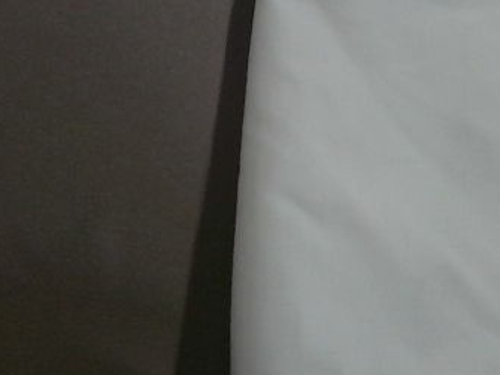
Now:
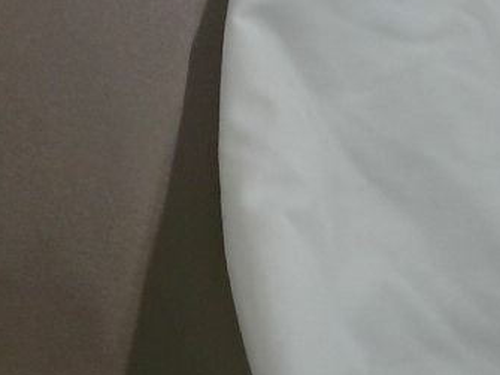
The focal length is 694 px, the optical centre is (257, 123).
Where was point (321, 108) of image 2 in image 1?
[361, 77]
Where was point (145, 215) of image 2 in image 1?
[182, 193]
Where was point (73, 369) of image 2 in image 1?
[114, 353]
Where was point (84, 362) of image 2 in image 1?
[125, 345]
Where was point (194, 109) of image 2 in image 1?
[229, 81]
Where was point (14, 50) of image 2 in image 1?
[41, 22]
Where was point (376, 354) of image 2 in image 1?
[425, 332]
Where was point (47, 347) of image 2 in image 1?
[86, 331]
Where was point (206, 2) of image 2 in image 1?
out of view
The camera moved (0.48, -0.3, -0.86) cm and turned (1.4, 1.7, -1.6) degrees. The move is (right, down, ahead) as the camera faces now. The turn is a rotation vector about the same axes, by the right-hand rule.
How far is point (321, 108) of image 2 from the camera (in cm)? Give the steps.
Match in image 1: (361, 77)
Lens distortion: small
Corrected for the turn = (361, 77) rotated by (-1.4, -1.7, 1.6) degrees = (341, 97)
Parallax in x = 341 - 321 = 20 px
Pixels from centre = 341 - 257 = 84 px
Depth = (focal length × move right - pixels from centre × move ahead) / parallax = (694 × 0.48 - 84 × (-0.86)) / 20 = (333.12 - (-72.24)) / 20 = 405.36 / 20 = 20.3 cm
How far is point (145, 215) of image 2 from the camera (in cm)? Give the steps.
Match in image 1: (182, 193)
Lens distortion: small
Corrected for the turn = (182, 193) rotated by (-1.4, -1.7, 1.6) degrees = (159, 208)
Parallax in x = 159 - 145 = 14 px
Pixels from centre = 159 - 257 = -98 px
Depth = (focal length × move right - pixels from centre × move ahead) / parallax = (694 × 0.48 - (-98) × (-0.86)) / 14 = (333.12 - 84.28) / 14 = 248.84 / 14 = 17.8 cm
